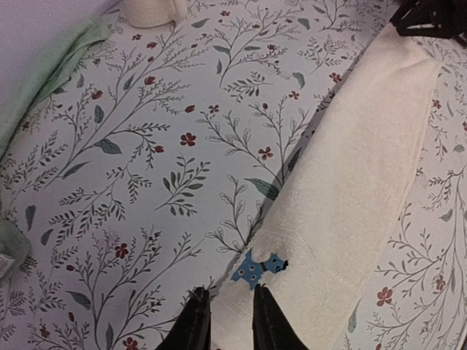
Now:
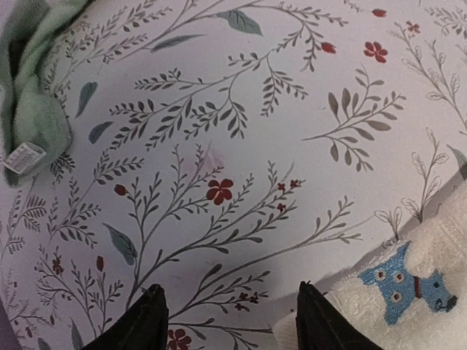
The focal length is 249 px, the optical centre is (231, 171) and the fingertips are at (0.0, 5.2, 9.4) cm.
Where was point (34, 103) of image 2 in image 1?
out of view
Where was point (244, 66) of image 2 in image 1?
[116, 177]
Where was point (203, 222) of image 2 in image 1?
[118, 270]
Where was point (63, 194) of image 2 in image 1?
[35, 282]
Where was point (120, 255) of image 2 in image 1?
[81, 306]
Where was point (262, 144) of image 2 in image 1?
[135, 219]
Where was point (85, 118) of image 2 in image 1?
[34, 230]
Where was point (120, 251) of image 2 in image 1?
[80, 303]
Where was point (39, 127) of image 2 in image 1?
[4, 242]
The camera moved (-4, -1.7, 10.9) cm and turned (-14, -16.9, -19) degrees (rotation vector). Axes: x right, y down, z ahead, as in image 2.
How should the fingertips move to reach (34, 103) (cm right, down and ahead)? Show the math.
In image 1: out of view, so can't triangulate
Estimated depth: about 15.7 cm
Right of the camera: about -16.3 cm
Down from the camera: about -5.6 cm
From the fingertips = (right, down, depth) - fingertips = (-16.3, -5.6, 15.7) - (0.0, 5.2, 9.4) = (-16.3, -10.8, 6.3) cm
If I closed now, would that point be between the fingertips? no
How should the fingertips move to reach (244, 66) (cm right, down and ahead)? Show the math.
In image 1: (116, 177)
Lens distortion: too large to triangulate
Estimated depth: about 14.0 cm
Right of the camera: about 0.8 cm
Down from the camera: about -6.3 cm
From the fingertips = (right, down, depth) - fingertips = (0.8, -6.3, 14.0) - (0.0, 5.2, 9.4) = (0.8, -11.5, 4.6) cm
If I closed now, would that point be between the fingertips? no
